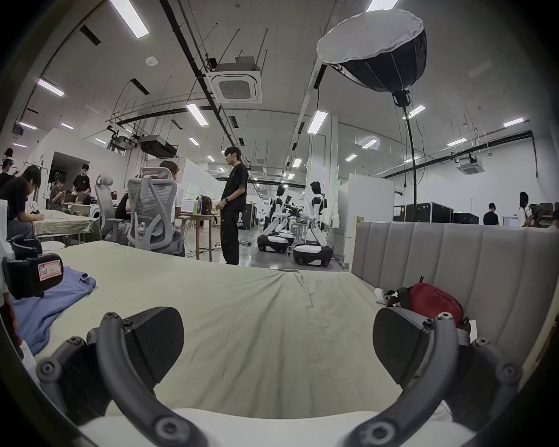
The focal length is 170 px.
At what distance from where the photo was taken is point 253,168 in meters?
7.921

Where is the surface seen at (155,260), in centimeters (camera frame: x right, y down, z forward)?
(-74.2, 21.7, 82.5)

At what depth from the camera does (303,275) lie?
0.945 meters

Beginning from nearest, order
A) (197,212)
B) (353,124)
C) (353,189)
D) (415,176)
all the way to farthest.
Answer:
1. (415,176)
2. (197,212)
3. (353,189)
4. (353,124)

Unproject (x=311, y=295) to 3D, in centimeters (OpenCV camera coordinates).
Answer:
(13.7, 30.8, 67.5)

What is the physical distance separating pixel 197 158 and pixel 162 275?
7735mm

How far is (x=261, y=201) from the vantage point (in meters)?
7.833

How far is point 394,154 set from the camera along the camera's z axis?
631.6cm

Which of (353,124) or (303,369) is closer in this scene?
(303,369)

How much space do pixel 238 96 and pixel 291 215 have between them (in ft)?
9.392

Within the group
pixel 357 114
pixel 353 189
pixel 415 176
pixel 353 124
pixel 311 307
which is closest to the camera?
pixel 311 307

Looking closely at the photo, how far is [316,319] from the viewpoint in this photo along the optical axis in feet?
1.595

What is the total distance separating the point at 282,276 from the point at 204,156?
7860 mm

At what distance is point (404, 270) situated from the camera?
0.572m

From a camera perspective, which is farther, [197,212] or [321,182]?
[321,182]

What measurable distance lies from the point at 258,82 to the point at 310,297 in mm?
3498

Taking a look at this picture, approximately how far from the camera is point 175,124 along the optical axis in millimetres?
5633

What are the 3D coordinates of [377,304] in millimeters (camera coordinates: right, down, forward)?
(404, 335, 574)

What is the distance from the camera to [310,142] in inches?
237.52

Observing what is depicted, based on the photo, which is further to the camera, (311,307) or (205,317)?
(311,307)

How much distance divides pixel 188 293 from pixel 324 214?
3.317 metres

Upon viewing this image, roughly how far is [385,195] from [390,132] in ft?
16.402

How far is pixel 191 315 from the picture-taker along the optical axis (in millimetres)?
415
